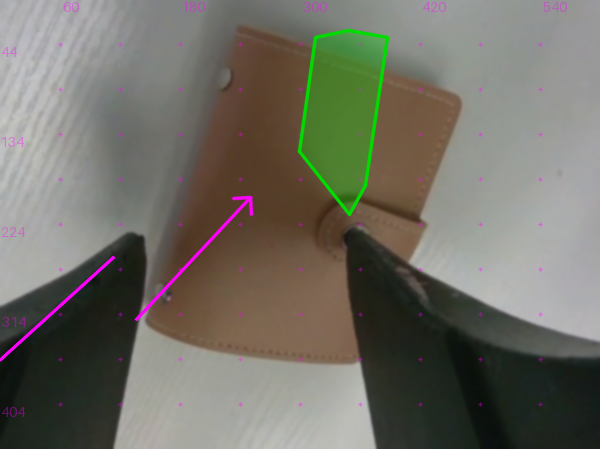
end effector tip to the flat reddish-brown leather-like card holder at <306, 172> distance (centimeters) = 2.9
